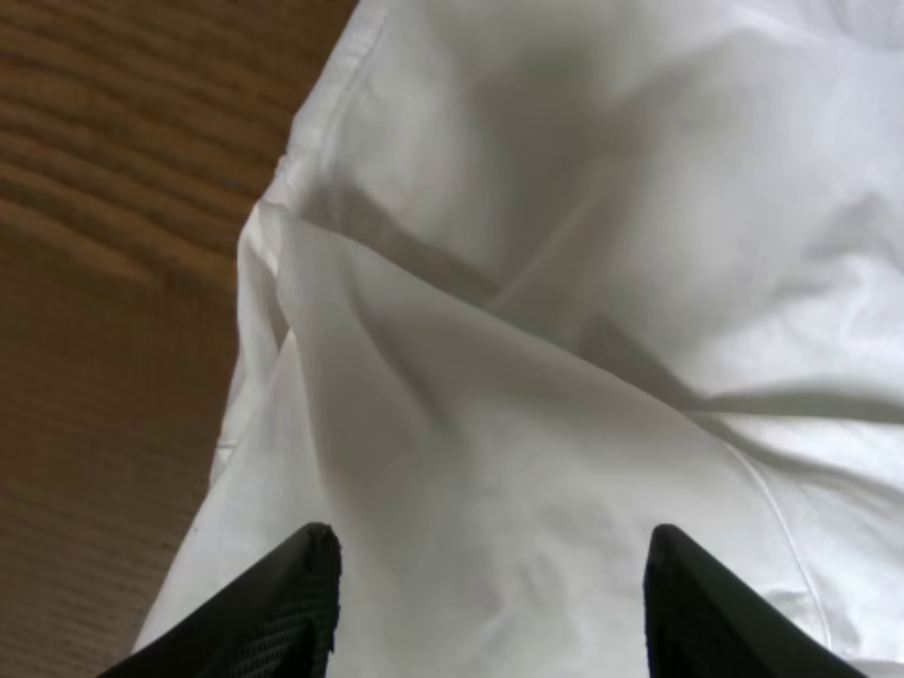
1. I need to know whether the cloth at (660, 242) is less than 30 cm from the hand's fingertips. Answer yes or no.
yes
